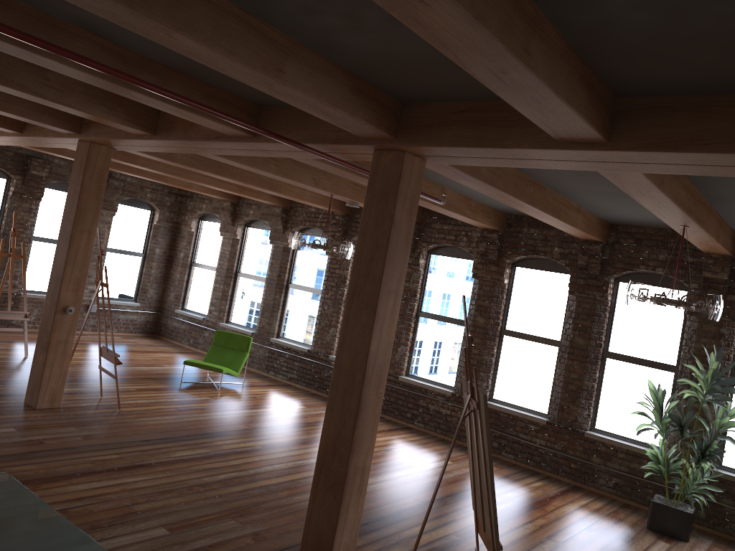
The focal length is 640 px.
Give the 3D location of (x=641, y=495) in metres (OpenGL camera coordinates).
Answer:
(3.29, -3.00, -7.65)

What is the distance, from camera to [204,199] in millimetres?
13488

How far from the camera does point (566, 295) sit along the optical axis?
875 cm

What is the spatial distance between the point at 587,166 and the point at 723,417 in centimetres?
438

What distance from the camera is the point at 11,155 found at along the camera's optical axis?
11.1m

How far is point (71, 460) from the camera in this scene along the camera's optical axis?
229 inches

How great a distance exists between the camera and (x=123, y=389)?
8722mm

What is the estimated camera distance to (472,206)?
330 inches

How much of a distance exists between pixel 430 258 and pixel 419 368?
5.70ft

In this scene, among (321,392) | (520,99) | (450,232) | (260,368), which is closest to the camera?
(520,99)

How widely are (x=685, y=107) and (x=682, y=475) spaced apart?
5147 millimetres

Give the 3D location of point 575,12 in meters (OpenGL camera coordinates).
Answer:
(0.87, 0.98, -2.66)

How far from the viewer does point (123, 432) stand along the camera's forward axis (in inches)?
270

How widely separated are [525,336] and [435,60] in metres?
6.21

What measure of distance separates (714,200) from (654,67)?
325cm

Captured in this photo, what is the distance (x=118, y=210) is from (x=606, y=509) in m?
10.4

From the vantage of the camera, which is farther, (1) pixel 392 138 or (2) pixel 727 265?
(2) pixel 727 265

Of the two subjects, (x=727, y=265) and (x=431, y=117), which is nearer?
(x=431, y=117)

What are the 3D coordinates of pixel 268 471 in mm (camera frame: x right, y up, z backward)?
(-1010, -2303, -6508)

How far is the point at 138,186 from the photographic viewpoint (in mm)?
13101

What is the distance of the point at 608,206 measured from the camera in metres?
7.06

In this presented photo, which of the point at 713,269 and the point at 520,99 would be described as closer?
the point at 520,99

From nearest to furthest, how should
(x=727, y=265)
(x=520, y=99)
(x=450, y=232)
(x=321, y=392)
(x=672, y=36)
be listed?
1. (x=672, y=36)
2. (x=520, y=99)
3. (x=727, y=265)
4. (x=450, y=232)
5. (x=321, y=392)
